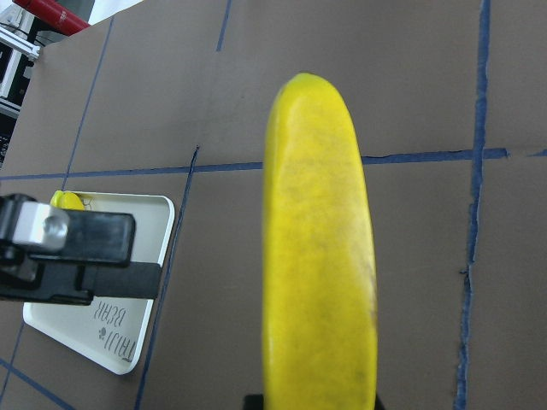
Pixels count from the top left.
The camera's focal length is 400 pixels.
The distance between the lens and point (x=367, y=251) is eleven centimetres.
Measured from the camera, the farther of point (x=233, y=29) and point (x=255, y=251) is point (x=233, y=29).
Along the camera's viewing axis, point (x=466, y=288) is thirty-five centimetres out.
Comparing how far point (x=15, y=385) and point (x=473, y=323) are from the camera, the farther is point (x=15, y=385).
The range from the camera to point (x=58, y=322) is seventy-one centimetres.
Measured point to point, point (x=466, y=288) and point (x=15, y=385) are eighty-one centimetres apart.
Taking depth into account, point (x=255, y=251) and point (x=473, y=323) are twenty-five centimetres apart.
